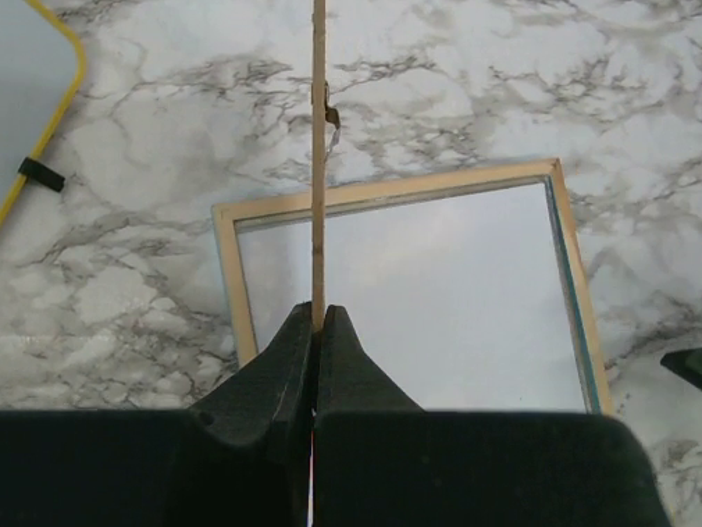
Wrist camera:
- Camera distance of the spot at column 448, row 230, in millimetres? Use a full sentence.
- The camera's distance to the spot at column 448, row 230 comes out to 514 millimeters.
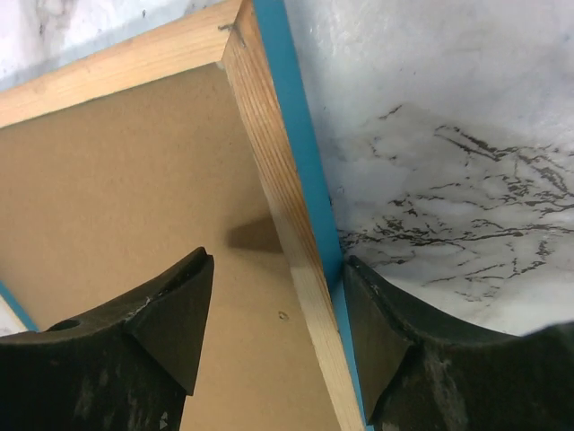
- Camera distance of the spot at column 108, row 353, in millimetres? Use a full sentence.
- The camera's distance to the spot at column 108, row 353 comes out to 64 millimeters.
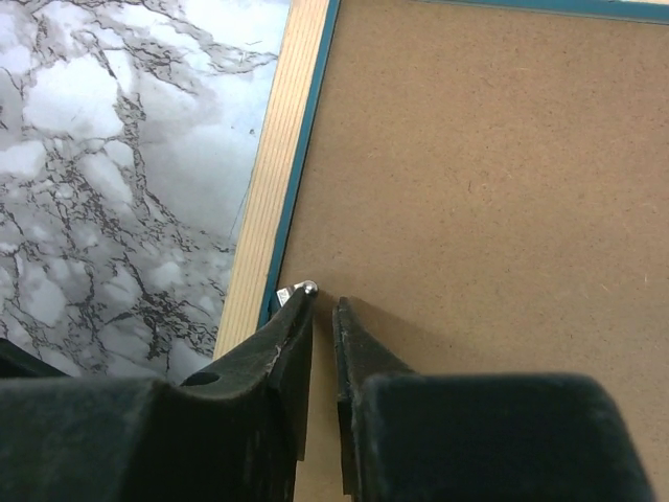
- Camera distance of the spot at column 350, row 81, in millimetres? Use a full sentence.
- The camera's distance to the spot at column 350, row 81 comes out to 153 millimeters.
